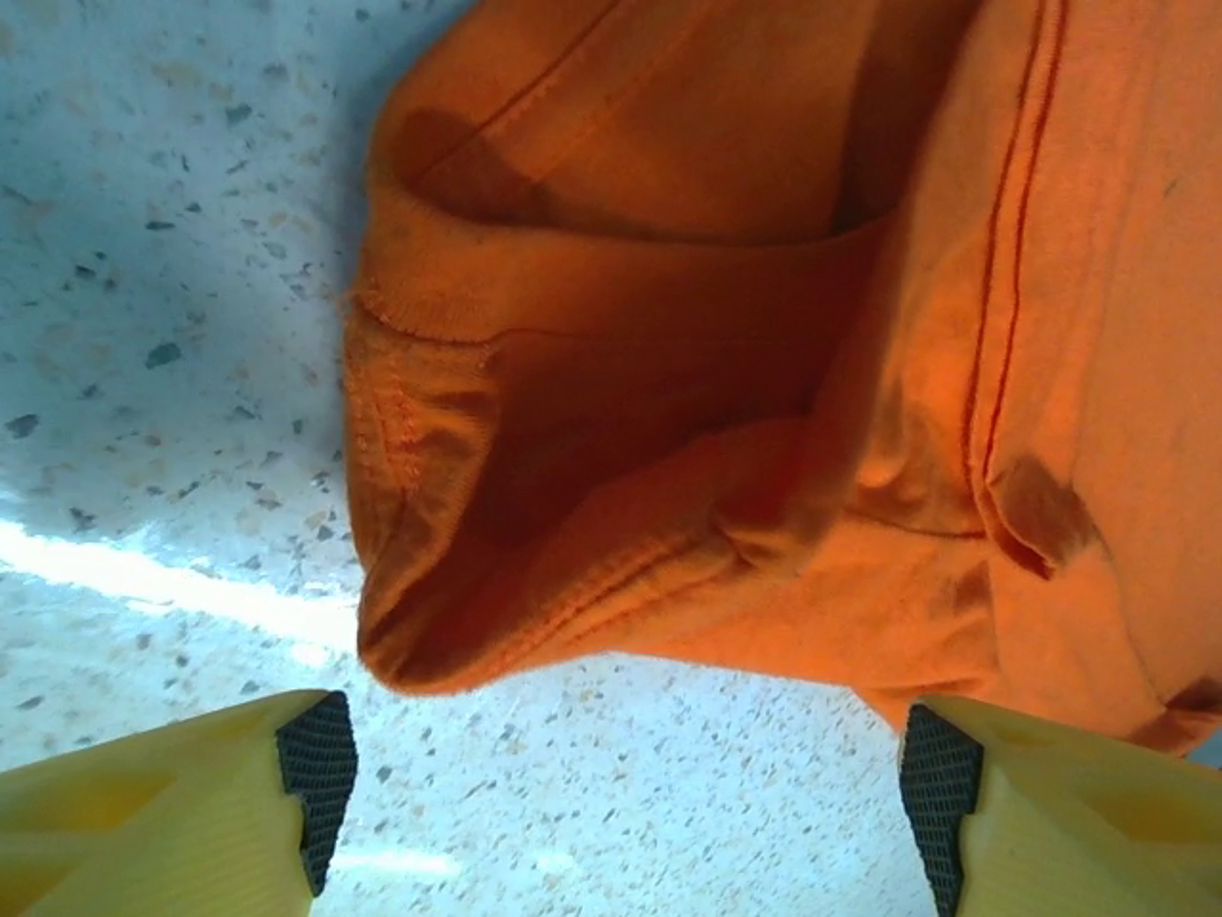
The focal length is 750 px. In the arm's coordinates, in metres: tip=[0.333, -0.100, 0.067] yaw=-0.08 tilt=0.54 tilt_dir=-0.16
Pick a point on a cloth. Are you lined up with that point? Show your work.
Cloth: pixel (783, 344)
Going straight down, the gripper lands at: (562, 650)
Error right in the image ≈ 0.059 m
Error up in the image ≈ 0.026 m
Image right, in the arm's axes = (cos(yaw), sin(yaw)) = (cos(-0.08), sin(-0.08)) = (0.997, -0.080)
Image up, in the arm's axes = (-sin(yaw), cos(yaw)) = (0.080, 0.997)
Move = error right * image right + error up * image up = 0.059 * (0.997, -0.080) + 0.026 * (0.080, 0.997) = (0.061, 0.021) m
Goal = tip + move = (0.333, -0.100) + (0.061, 0.021) = (0.394, -0.079) m
Length of the move = sqrt(0.061^2 + 0.021^2) = 0.065 m
Lined up (within 0.02 m)? 0.065 >= 0.02, so no
